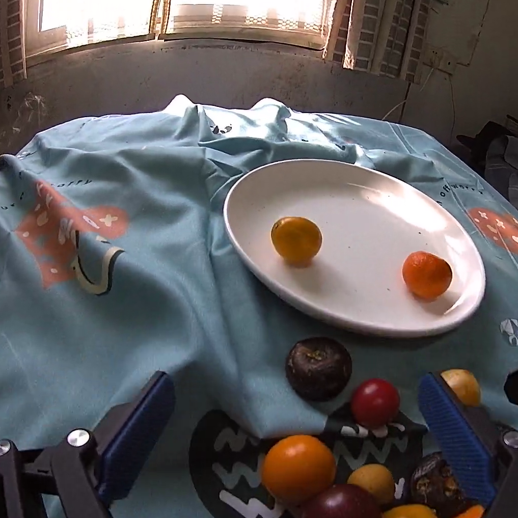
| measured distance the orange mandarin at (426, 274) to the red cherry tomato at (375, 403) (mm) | 122 |
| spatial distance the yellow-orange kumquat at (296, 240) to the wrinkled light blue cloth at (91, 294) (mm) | 168 |
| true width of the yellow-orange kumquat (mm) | 41 |
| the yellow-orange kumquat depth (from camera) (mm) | 242 |
